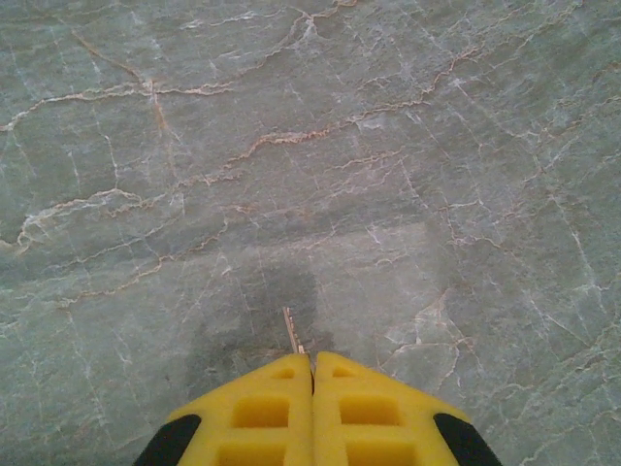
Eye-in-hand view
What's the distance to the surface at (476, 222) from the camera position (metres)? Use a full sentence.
The range from the camera to the surface at (476, 222) is 0.146m.
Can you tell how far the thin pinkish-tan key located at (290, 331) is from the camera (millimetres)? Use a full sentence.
The distance from the camera to the thin pinkish-tan key located at (290, 331) is 132mm.
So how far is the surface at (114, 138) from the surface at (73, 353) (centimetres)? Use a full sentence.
Between the surface at (114, 138) and the surface at (73, 353), the distance is 7.6cm.
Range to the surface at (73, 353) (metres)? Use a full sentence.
Relative to the camera, the surface at (73, 353) sits at a depth of 0.123m.
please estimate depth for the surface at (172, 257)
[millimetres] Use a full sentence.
Measured from the camera, the surface at (172, 257) is 132mm away.
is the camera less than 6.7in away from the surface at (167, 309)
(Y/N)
Y
